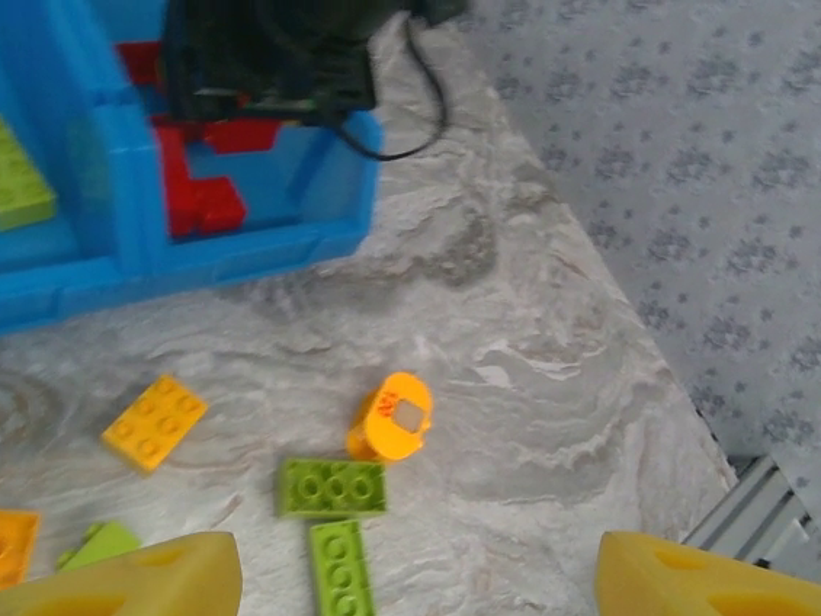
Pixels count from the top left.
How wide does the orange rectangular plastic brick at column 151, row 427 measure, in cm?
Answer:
3.1 centimeters
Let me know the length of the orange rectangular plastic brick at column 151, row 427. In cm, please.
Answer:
4.8 centimeters
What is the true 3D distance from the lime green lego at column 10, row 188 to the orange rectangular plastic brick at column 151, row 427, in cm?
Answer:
15.8 centimeters
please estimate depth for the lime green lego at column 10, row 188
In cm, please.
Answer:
31.6 centimeters
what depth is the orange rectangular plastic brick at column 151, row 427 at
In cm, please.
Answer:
30.5 centimeters
